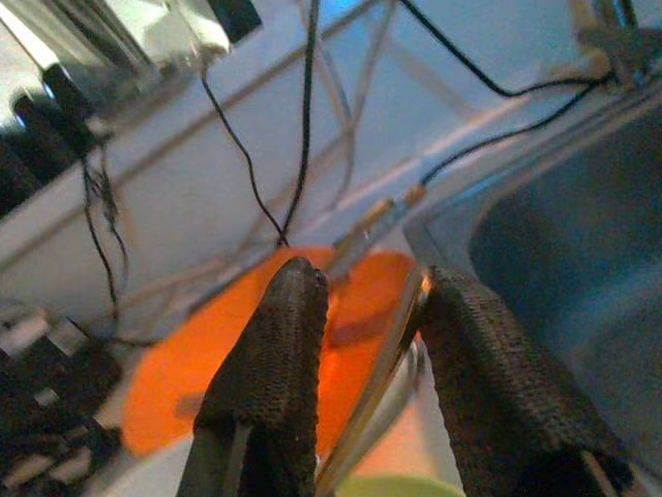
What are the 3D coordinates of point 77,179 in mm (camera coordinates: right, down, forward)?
(-282, -76, 456)

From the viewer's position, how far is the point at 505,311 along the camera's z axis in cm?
7.3

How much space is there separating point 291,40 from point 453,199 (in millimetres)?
220

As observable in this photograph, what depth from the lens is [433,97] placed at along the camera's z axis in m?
0.448

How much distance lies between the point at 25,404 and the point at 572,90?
67.0 centimetres

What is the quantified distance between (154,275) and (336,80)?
1.048 feet

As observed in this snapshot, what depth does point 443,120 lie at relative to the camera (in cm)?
45.9

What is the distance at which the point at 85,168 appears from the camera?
450 mm

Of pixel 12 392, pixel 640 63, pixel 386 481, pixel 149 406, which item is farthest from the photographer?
pixel 12 392

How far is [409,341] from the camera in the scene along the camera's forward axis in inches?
3.60

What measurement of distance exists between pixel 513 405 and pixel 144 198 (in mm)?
491

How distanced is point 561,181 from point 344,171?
22.0cm

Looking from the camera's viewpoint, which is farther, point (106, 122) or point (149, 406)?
point (106, 122)

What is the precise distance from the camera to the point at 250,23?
458 mm

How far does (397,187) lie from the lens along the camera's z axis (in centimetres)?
48.0

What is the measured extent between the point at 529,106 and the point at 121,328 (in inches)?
21.92

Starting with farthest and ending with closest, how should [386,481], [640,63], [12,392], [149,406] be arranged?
[12,392] > [640,63] > [149,406] > [386,481]

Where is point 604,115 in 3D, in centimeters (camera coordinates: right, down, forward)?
(25.1, -12.4, 38.8)

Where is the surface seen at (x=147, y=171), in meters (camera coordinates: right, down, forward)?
(-0.209, -0.086, 0.465)

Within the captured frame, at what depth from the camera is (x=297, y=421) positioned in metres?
0.061

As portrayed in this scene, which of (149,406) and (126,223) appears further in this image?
(126,223)

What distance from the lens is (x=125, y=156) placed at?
1.475 ft
